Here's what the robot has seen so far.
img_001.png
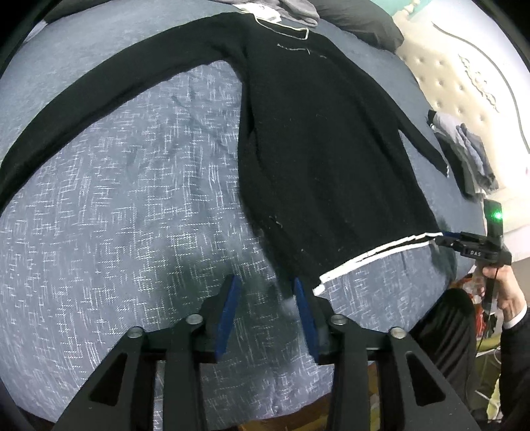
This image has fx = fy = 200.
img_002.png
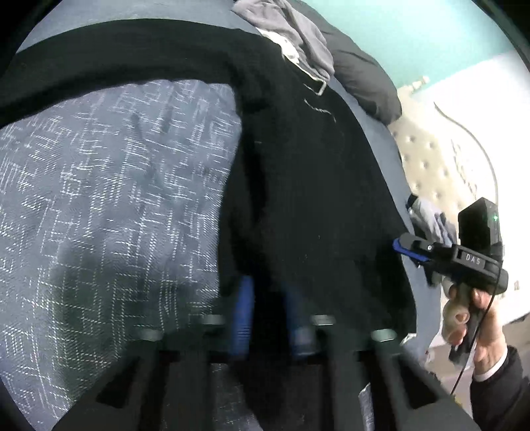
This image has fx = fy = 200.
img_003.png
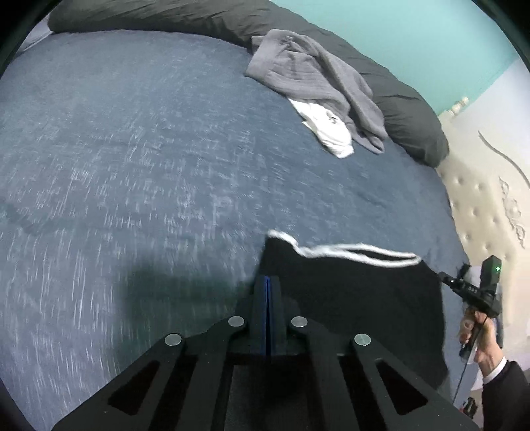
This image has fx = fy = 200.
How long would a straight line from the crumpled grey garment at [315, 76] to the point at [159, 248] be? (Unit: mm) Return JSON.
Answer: {"estimate_mm": 430}
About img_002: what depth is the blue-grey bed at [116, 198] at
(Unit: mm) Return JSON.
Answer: {"estimate_mm": 88}
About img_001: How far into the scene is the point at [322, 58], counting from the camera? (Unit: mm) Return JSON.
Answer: {"estimate_mm": 340}
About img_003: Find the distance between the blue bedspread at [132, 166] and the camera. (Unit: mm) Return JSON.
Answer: {"estimate_mm": 148}
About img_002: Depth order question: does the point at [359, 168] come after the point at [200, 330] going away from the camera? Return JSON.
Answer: {"estimate": true}
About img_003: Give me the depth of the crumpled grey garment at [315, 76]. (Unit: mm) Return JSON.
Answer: {"estimate_mm": 339}
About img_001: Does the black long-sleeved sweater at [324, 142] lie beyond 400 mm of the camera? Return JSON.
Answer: {"estimate": false}
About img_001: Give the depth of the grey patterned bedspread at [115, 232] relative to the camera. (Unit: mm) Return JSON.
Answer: {"estimate_mm": 139}
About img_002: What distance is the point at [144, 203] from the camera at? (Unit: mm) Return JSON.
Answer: {"estimate_mm": 101}
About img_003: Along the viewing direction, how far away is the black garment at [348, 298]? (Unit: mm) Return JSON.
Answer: {"estimate_mm": 175}
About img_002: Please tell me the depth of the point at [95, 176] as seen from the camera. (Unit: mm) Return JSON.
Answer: {"estimate_mm": 81}
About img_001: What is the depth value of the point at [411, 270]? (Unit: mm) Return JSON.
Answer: {"estimate_mm": 262}
